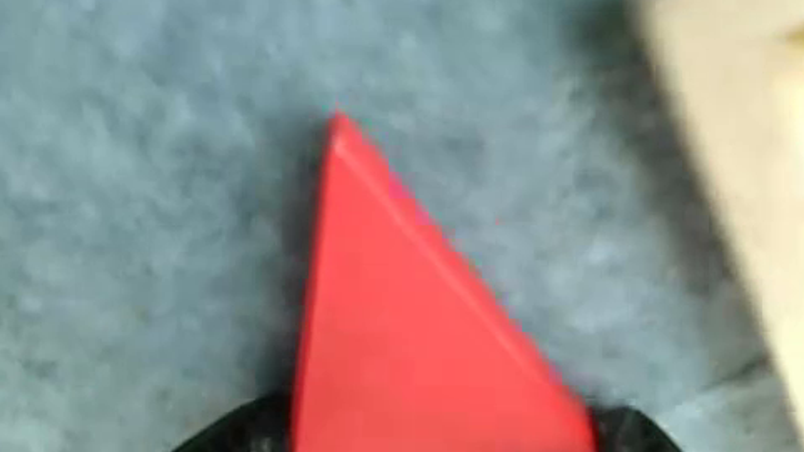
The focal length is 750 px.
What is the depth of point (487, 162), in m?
0.09
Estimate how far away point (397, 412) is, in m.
0.10
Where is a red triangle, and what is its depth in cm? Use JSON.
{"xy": [432, 421], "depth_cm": 10.4}
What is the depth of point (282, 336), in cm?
10.8
